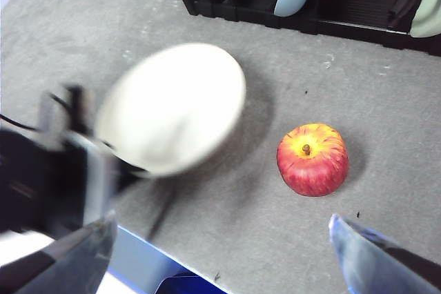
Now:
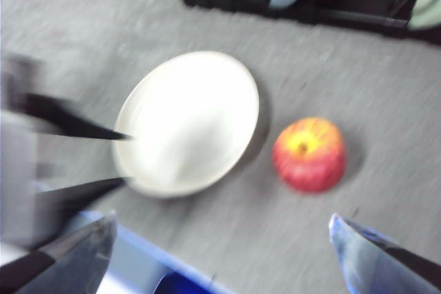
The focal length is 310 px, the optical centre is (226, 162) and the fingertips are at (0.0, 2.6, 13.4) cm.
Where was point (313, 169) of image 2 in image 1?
[316, 171]
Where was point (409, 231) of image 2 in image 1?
[411, 234]
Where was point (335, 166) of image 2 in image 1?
[337, 169]
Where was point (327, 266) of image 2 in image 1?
[329, 267]
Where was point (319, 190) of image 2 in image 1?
[321, 192]
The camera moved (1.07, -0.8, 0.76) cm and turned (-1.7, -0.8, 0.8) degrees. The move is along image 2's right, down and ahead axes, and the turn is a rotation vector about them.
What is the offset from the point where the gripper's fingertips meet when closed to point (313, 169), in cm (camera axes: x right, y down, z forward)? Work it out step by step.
Match in image 1: (316, 171)
Lens distortion: small
Without the rotation = (316, 171) rotated by (1.7, 0.8, -0.8) degrees = (321, 161)
Disparity in x = 321 - 313 = 8 px, too small to triangulate
Depth by eye: about 28.5 cm
Right of the camera = (x - centre x) * depth / focal length = (313 - 226) * 28.5 / 310 = 8.0 cm
Down from the camera = (y - centre y) * depth / focal length = (169 - 162) * 28.5 / 310 = 0.6 cm
Offset = (right, down, depth) - fingertips = (8.0, 0.6, 28.5) - (0.0, 2.6, 13.4) = (8.0, -2.0, 15.1) cm
Is that point where the fingertips would close? no
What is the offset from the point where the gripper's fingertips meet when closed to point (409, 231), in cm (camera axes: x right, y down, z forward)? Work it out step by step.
Match in image 1: (411, 234)
Lens distortion: small
Without the rotation = (411, 234) rotated by (1.7, 0.8, -0.8) degrees = (417, 222)
Disparity in y = 222 - 231 = -9 px, too small to triangulate
Depth by eye: about 29.7 cm
Right of the camera = (x - centre x) * depth / focal length = (409 - 226) * 29.7 / 310 = 17.5 cm
Down from the camera = (y - centre y) * depth / focal length = (231 - 162) * 29.7 / 310 = 6.6 cm
Offset = (right, down, depth) - fingertips = (17.5, 6.6, 29.7) - (0.0, 2.6, 13.4) = (17.5, 4.0, 16.3) cm
Is that point where the fingertips would close? no
